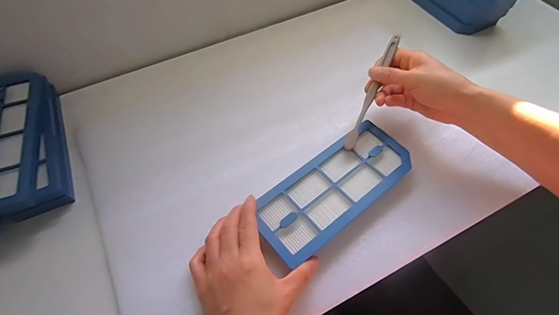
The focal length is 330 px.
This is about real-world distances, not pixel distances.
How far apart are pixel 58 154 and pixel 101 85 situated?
149mm

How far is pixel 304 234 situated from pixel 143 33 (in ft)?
1.57

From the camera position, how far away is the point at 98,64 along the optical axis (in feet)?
1.86

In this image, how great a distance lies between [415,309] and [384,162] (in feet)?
1.01

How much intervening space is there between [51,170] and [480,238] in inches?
25.23

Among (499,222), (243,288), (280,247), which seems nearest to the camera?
(243,288)

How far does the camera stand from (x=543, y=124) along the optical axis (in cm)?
34.5

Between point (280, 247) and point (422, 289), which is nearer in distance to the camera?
point (280, 247)

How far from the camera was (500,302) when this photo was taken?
1.753 feet

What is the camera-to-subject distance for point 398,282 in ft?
1.91

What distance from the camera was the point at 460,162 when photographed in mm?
427

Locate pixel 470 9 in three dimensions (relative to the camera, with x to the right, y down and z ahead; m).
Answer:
(0.321, -0.247, 0.560)

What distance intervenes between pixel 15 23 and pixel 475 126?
0.64m

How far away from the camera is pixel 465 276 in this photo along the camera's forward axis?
0.57 metres

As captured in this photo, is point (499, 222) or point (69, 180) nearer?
point (69, 180)

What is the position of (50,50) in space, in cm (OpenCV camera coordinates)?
(-35.6, -16.6, 51.9)

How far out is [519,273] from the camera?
0.52 metres

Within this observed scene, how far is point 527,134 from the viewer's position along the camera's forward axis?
1.154ft

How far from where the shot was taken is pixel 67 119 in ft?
1.57

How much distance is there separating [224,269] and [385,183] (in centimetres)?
20.9

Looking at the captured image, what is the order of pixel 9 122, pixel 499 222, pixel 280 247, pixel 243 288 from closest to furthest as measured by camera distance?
pixel 243 288 → pixel 280 247 → pixel 9 122 → pixel 499 222

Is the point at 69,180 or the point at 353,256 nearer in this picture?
the point at 353,256

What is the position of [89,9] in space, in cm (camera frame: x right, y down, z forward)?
(-31.7, -24.6, 55.7)
